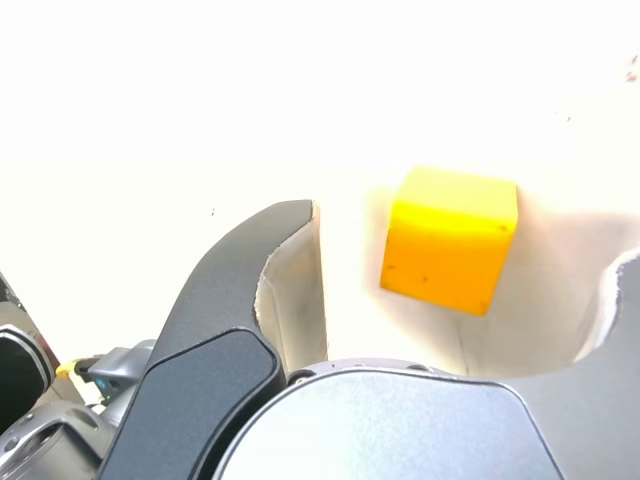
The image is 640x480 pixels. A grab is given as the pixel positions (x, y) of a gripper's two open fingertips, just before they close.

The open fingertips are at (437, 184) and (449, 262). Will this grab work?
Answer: No

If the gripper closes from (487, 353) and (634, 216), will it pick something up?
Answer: No

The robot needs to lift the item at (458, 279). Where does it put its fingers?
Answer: [[375, 211], [534, 240]]

